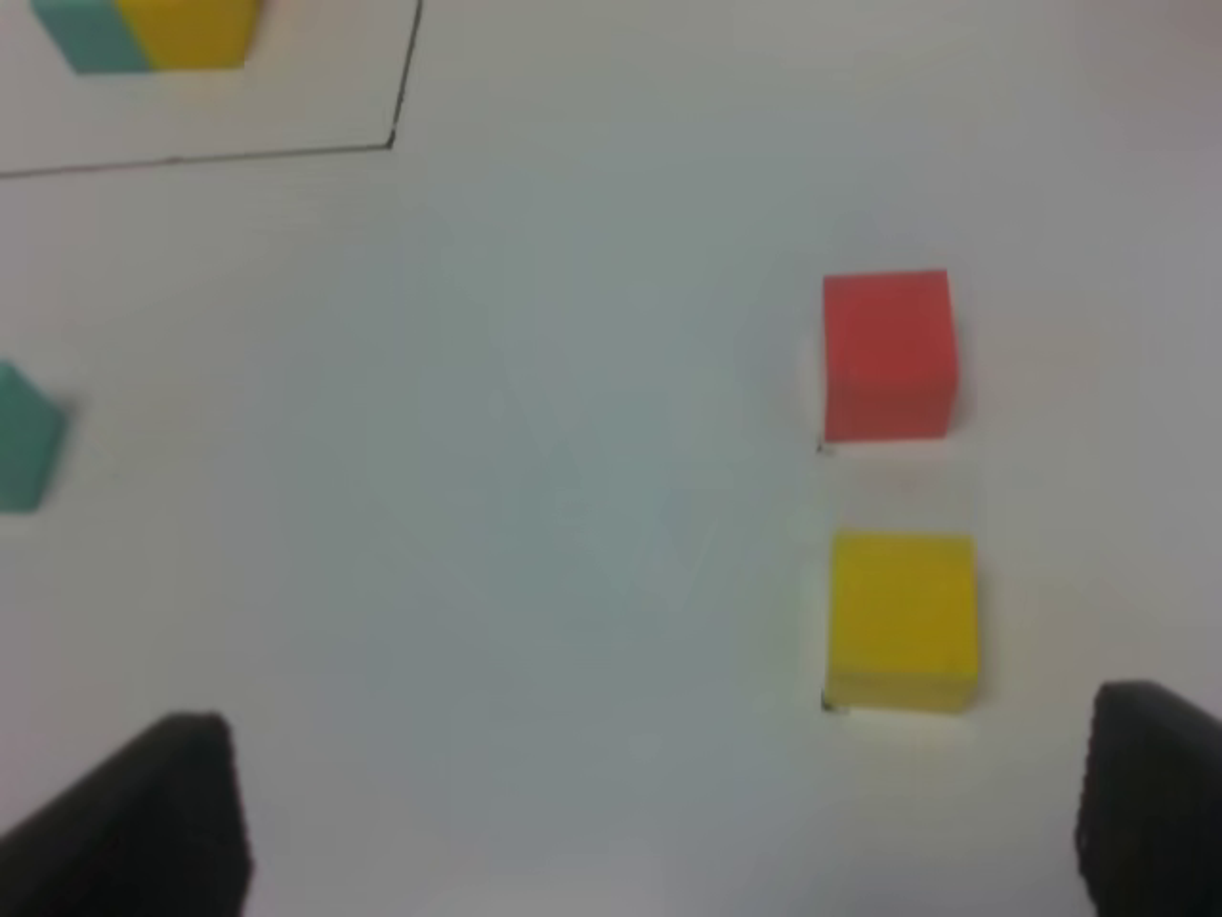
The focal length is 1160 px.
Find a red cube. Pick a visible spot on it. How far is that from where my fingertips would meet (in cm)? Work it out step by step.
Where the fingertips would meet: at (639, 749), depth ~ 12.0 cm
Red cube: at (888, 352), depth ~ 36.6 cm
Ahead = object depth - fingertip depth = 36.6 - 12.0 = 24.6 cm
Right of the fingertips ~ 8.3 cm
Down from the fingertips ~ -6.4 cm
Distance = sqrt(ahead**2 + right**2 + down**2) = sqrt(24.6**2 + 8.3**2 + (-6.4)**2) = 26.7 cm
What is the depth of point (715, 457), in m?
0.40
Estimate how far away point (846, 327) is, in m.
0.37
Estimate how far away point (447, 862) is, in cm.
34.8
